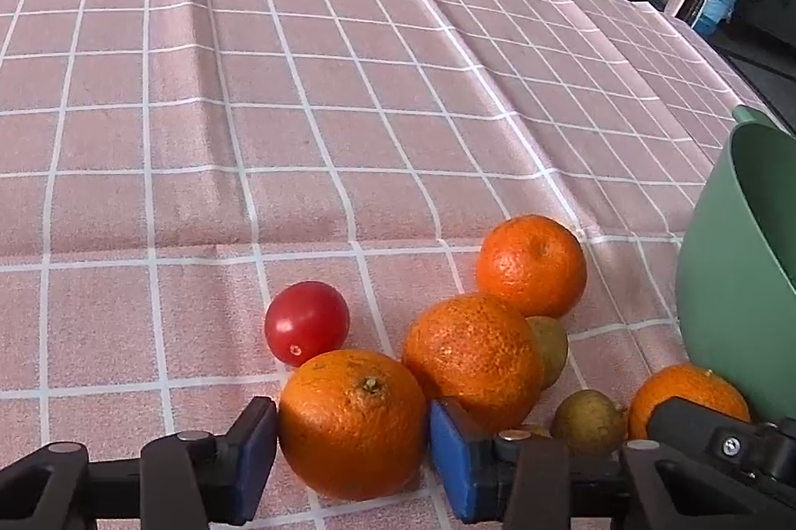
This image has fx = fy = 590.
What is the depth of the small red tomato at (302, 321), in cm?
18.1
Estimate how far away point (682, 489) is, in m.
0.083
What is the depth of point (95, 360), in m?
0.171
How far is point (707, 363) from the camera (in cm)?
21.2
